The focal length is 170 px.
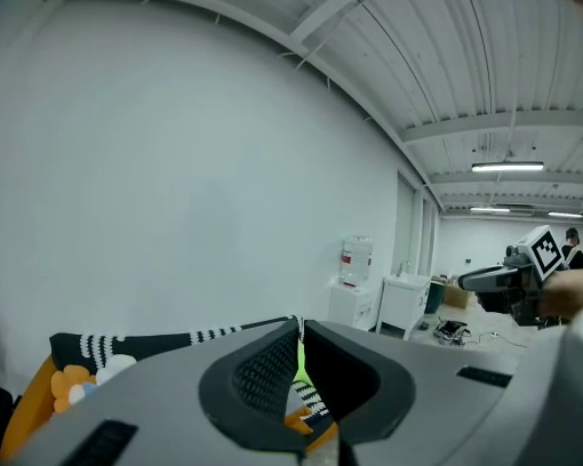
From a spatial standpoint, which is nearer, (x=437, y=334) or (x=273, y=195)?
(x=273, y=195)

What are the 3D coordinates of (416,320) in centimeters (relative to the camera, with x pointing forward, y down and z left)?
(199.4, 127.2, -180.8)

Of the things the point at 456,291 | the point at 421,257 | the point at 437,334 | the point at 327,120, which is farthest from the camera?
the point at 421,257

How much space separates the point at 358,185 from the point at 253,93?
4.186 ft

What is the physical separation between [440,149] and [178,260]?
3752 millimetres

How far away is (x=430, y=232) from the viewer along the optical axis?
3.832 m

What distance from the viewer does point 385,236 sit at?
2.126 metres

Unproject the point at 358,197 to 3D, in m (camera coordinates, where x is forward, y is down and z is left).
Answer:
(1.699, -0.377, -0.691)

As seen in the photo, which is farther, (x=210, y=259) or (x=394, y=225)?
(x=394, y=225)

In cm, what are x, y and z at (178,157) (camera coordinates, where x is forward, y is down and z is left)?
(78.3, -40.0, 59.3)

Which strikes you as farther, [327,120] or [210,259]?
[327,120]

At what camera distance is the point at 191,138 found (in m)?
0.810

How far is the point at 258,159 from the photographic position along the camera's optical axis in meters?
1.051

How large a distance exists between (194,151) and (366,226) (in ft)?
5.631

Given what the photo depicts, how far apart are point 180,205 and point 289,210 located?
0.690 meters

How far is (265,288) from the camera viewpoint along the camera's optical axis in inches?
44.03

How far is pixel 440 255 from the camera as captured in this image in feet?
14.431

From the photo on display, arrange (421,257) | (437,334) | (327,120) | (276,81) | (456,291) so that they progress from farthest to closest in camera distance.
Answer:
(421,257)
(456,291)
(437,334)
(327,120)
(276,81)

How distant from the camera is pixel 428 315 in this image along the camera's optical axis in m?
2.483

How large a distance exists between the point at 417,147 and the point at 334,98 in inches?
76.11

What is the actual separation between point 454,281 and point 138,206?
18.212 feet

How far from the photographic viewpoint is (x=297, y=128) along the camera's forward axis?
121.8cm

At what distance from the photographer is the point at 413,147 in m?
2.371
